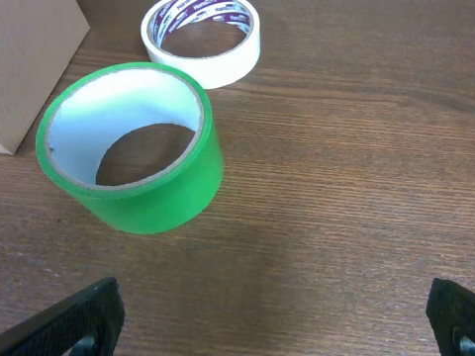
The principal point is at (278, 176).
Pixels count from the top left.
<question>If the gripper had to move its fingertip point to the green tape roll, what x, y, z displacement in centimeters along the camera axes (x right, y up, z backward) would that be?</question>
<answer>[-9.0, 8.6, -10.7]</answer>
